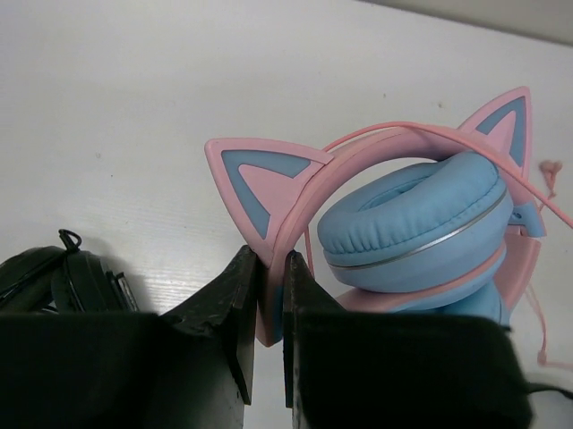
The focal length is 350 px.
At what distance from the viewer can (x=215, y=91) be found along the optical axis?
1.398 ft

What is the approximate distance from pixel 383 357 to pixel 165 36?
490 mm

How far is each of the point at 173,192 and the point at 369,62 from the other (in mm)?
312

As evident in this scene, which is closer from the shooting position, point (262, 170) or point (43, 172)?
point (262, 170)

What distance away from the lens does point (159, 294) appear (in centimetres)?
36.5

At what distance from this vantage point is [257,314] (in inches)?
5.21

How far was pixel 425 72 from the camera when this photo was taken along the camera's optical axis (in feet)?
1.598

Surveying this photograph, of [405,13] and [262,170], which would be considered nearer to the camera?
[262,170]

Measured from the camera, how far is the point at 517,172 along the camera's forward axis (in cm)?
16.9

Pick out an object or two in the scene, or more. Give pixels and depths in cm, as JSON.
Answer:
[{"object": "headphones", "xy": [421, 224], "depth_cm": 13.3}]

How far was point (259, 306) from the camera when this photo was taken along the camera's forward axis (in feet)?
0.443

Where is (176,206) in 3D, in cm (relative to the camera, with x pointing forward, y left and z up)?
(38.8, 12.1, 1.3)

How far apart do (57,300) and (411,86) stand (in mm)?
476

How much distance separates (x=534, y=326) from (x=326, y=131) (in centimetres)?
35.4

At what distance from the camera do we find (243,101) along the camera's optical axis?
0.429 meters

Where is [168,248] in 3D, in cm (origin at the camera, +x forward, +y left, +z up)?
(37.7, 12.6, -3.3)

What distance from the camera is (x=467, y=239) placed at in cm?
13.4

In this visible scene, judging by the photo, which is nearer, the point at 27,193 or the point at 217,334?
the point at 217,334
